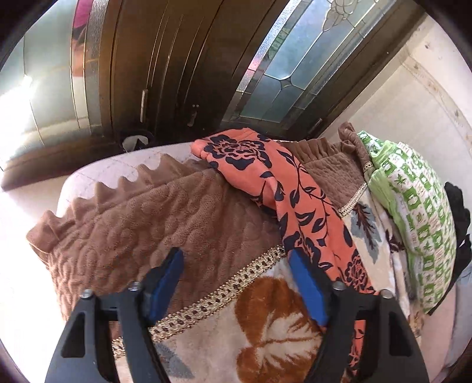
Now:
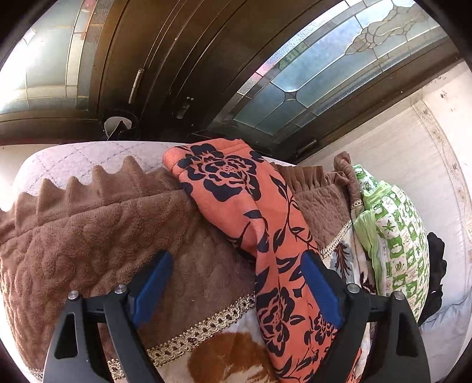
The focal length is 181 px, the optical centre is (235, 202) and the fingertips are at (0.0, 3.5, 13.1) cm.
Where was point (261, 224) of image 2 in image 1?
[274, 181]
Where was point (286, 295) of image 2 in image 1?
[311, 244]
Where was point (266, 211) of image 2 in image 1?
[279, 176]
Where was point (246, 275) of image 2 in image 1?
[273, 229]
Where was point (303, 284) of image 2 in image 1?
[325, 235]
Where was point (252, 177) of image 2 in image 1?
[262, 152]
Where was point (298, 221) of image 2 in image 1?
[309, 182]
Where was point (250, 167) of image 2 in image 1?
[259, 145]
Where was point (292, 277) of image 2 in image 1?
[314, 229]
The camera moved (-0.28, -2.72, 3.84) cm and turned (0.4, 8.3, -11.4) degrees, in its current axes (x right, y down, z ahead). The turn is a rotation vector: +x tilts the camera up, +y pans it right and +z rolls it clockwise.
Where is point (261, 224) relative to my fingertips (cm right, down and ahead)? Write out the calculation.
Match in image 1: (274, 181)
Lens distortion: small
With the camera's turn undone = (274, 181) rotated by (-0.4, -8.3, 11.4) degrees = (251, 188)
Shift in y = 188 - 224 = -36 px
Pixels from centre = 188 - 202 = -14 px
Depth = (focal length * move down - pixels from centre * move ahead) / shift = (181 * (-2.72) - (-14) * 3.84) / (-36) = (-492.32 - (-53.76)) / (-36) = -438.56 / (-36) = 12.2 cm
Right of the camera = (x - centre x) * depth / focal length = (261 - 235) * 12.2 / 181 = 1.8 cm
Down from the camera = (y - centre y) * depth / focal length = (224 - 202) * 12.2 / 181 = 1.5 cm
From the fingertips = (right, down, depth) - fingertips = (1.8, 1.5, 12.2) - (0.0, 3.5, 13.1) = (1.8, -2.0, -0.9) cm
Would the fingertips close on that exact spot? no
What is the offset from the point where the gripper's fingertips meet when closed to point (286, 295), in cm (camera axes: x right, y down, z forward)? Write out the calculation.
Match in image 1: (311, 244)
Lens distortion: too large to triangulate
Estimated depth ≈ 14.8 cm
Right of the camera ≈ 4.8 cm
Down from the camera ≈ 8.7 cm
From the fingertips = (right, down, depth) - fingertips = (4.8, 8.7, 14.8) - (0.0, 3.5, 13.1) = (4.8, 5.2, 1.7) cm
Would the fingertips close on that exact spot? no
